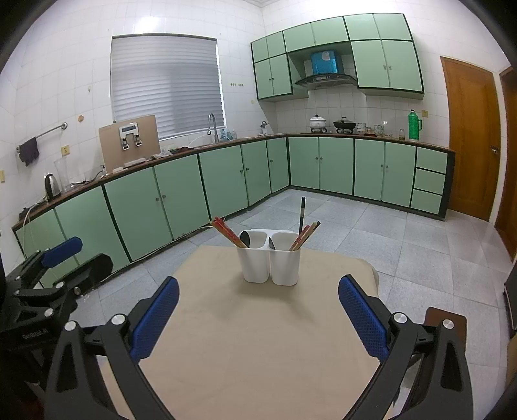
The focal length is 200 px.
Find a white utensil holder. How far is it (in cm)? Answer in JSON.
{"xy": [284, 260], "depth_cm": 42.7}
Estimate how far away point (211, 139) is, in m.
2.21
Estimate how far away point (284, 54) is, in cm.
199.3
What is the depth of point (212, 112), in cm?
217.7
